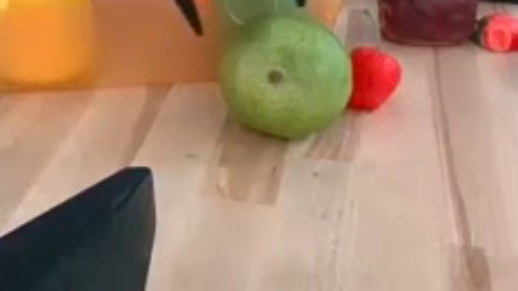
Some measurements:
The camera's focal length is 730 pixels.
Question: Which way in the image should the red strawberry at 374,63 be dragged so it ends up nearer the green pear at 285,67, left or right?
Answer: left

Question: To tow the red strawberry at 374,63 further from the centre of the photo, which side of it should the rope be tied to, left or right?
Answer: right

